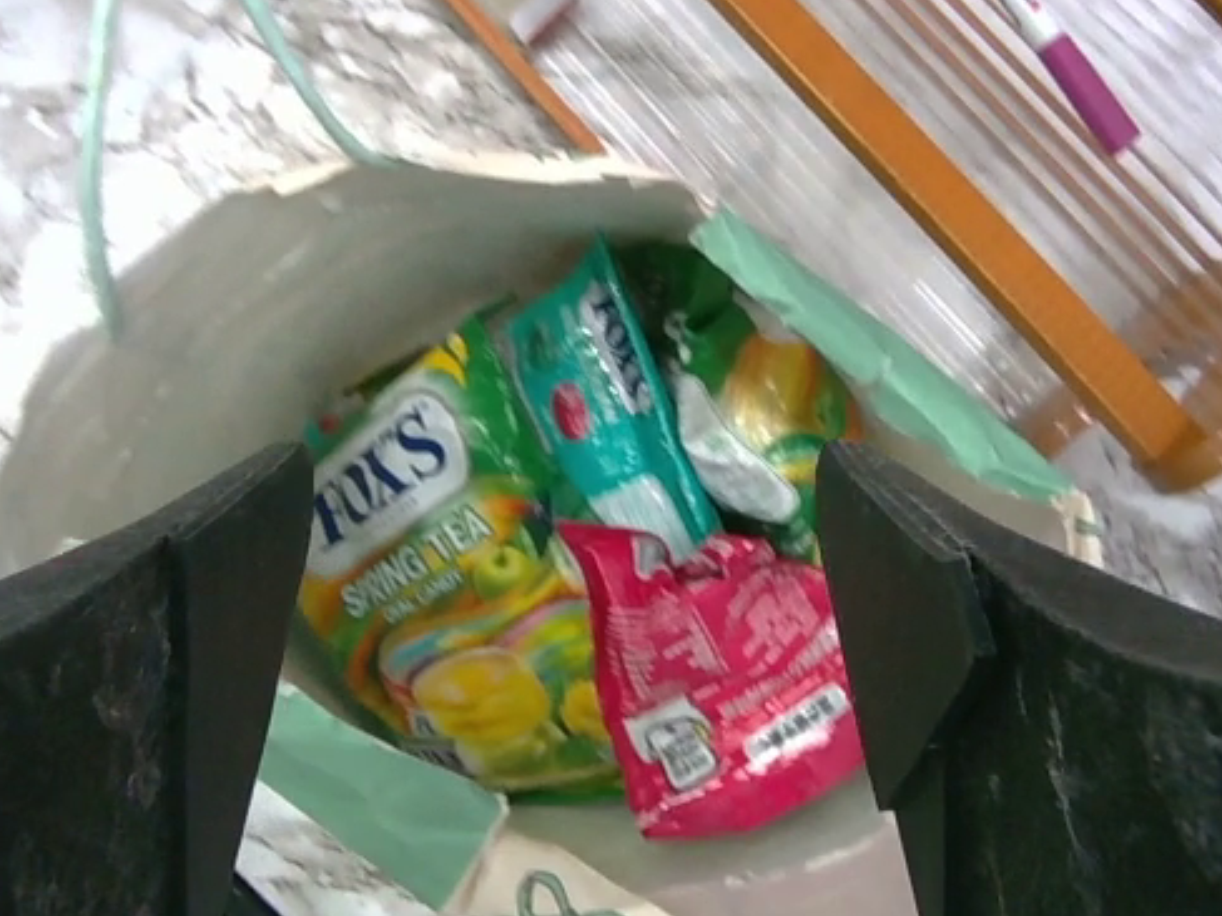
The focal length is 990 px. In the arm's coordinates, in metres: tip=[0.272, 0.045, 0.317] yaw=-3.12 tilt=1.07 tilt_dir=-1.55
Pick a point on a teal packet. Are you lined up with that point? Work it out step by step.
Teal packet: pixel (590, 385)
Going straight down, the gripper lands at: (582, 495)
Error right in the image ~ 0.003 m
Error up in the image ~ 0.034 m
Image right, in the arm's axes = (cos(yaw), sin(yaw)) = (cos(-3.12), sin(-3.12)) = (-1.000, -0.022)
Image up, in the arm's axes = (-sin(yaw), cos(yaw)) = (0.022, -1.000)
Move = error right * image right + error up * image up = 0.003 * (-1.000, -0.022) + 0.034 * (0.022, -1.000) = (-0.002, -0.034) m
New position = tip + move = (0.272, 0.045) + (-0.002, -0.034) = (0.270, 0.011) m
Length of the move = sqrt((-0.002)**2 + (-0.034)**2) = 0.034 m
Lined up (within 0.02 m)? 0.034 >= 0.02, so no
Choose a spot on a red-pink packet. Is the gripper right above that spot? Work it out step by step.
Red-pink packet: pixel (718, 661)
Going straight down, the gripper lands at: (582, 495)
Error right in the image ~ 0.036 m
Error up in the image ~ -0.045 m
Image right, in the arm's axes = (cos(yaw), sin(yaw)) = (cos(-3.12), sin(-3.12)) = (-1.000, -0.022)
Image up, in the arm's axes = (-sin(yaw), cos(yaw)) = (0.022, -1.000)
Move = error right * image right + error up * image up = 0.036 * (-1.000, -0.022) + (-0.045) * (0.022, -1.000) = (-0.037, 0.044) m
New position = tip + move = (0.272, 0.045) + (-0.037, 0.044) = (0.235, 0.089) m
Length of the move = sqrt((-0.037)**2 + 0.044**2) = 0.057 m
Lined up (within 0.02 m)? 0.057 >= 0.02, so no
